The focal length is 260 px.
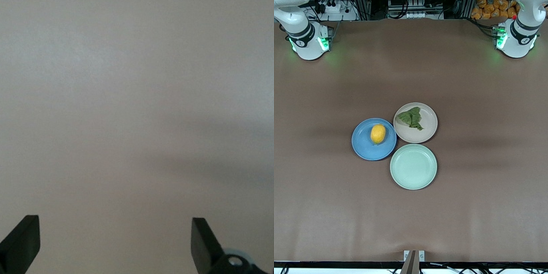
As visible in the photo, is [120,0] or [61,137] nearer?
[120,0]

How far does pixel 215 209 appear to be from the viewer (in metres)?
0.616

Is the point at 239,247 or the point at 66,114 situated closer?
the point at 66,114

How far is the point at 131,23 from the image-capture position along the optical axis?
548 mm

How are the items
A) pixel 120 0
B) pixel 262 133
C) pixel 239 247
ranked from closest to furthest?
pixel 120 0
pixel 262 133
pixel 239 247

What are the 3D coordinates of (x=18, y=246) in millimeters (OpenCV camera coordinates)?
(-58, 53, 124)

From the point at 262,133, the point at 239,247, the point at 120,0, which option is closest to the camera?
the point at 120,0

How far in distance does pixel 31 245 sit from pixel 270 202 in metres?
0.606

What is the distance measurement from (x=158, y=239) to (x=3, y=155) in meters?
0.425

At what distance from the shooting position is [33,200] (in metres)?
0.626

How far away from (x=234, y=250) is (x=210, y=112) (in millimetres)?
344

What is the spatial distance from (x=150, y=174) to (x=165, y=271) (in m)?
0.256

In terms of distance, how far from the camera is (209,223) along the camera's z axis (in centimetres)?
62.3

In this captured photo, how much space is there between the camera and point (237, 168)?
597mm

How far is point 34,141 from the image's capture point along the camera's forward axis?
0.600m

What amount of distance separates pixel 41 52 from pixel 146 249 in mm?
526

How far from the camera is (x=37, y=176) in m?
0.615

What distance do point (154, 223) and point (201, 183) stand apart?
0.150 meters

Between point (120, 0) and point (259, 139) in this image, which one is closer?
point (120, 0)

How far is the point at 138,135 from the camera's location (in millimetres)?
590

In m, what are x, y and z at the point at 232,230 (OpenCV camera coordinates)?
(0.229, 0.226, 0.625)

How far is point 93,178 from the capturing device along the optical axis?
61.1 centimetres

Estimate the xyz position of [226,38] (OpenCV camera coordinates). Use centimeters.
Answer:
(19.0, -21.1, 54.9)
